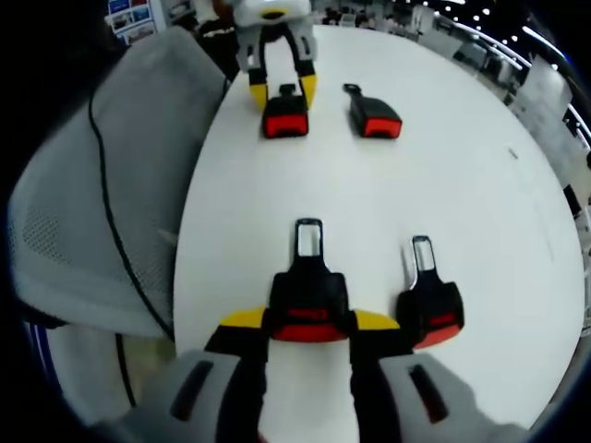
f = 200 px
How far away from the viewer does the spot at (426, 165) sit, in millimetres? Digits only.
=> 185
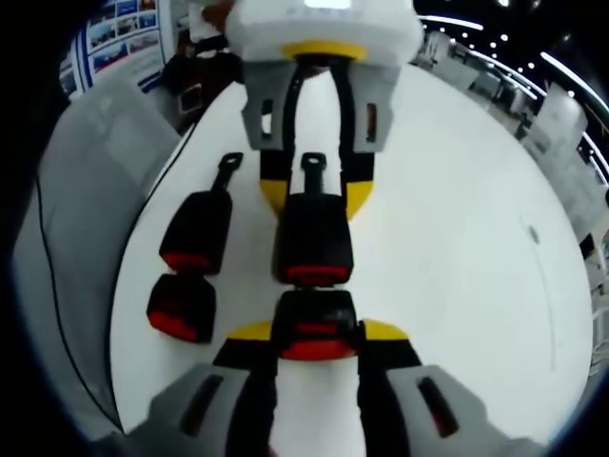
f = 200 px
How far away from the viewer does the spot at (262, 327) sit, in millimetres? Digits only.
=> 100
